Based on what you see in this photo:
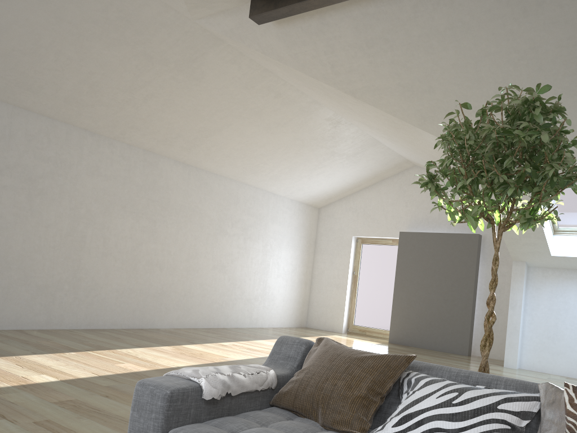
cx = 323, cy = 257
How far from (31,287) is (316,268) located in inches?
245

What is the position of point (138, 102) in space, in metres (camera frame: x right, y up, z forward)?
(-2.44, 2.05, 6.62)

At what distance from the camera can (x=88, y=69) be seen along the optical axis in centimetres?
584

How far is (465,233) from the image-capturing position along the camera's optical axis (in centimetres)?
934

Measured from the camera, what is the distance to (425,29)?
4.61 m

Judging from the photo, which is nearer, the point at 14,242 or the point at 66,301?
the point at 14,242

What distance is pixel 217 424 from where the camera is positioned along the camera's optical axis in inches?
73.5

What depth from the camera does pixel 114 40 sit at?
18.1 feet

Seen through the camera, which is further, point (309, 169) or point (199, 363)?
point (309, 169)

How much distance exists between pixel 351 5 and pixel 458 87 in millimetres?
1364

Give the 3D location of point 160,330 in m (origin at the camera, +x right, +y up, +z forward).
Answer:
(-2.59, -1.15, 7.97)

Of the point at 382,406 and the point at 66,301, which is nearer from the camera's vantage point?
the point at 382,406

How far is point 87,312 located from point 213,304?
242 cm

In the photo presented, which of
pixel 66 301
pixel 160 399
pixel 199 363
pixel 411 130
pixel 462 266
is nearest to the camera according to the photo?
pixel 160 399

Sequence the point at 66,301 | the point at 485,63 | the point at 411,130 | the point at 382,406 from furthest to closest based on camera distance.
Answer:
the point at 66,301 > the point at 411,130 > the point at 485,63 > the point at 382,406

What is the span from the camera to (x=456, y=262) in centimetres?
938

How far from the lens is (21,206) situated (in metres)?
6.31

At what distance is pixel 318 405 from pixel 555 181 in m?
1.37

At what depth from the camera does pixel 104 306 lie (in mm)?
7337

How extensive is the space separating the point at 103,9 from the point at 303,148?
4160 millimetres

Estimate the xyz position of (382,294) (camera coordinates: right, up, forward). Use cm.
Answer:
(129, -79, 1075)

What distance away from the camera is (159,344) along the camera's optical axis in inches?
254

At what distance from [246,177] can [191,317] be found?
9.08 feet
